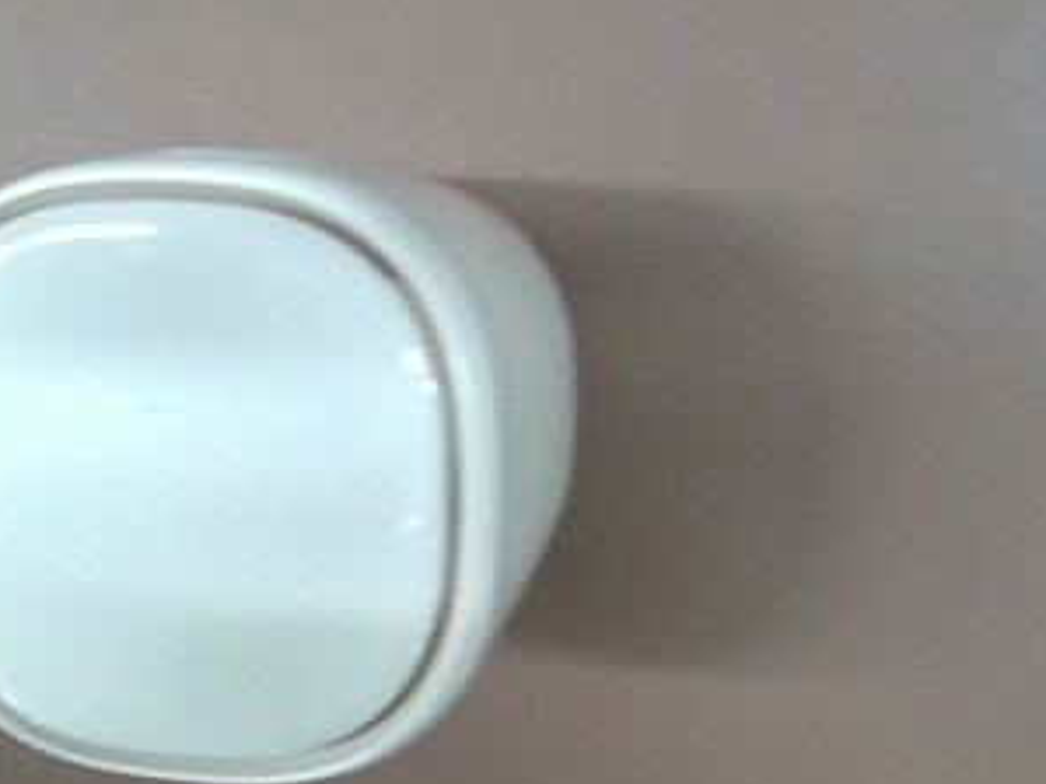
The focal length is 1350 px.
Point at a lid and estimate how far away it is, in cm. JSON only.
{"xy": [169, 428], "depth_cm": 26.7}
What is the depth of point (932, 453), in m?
0.380
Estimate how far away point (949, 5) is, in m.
0.359
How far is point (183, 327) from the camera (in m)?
0.263
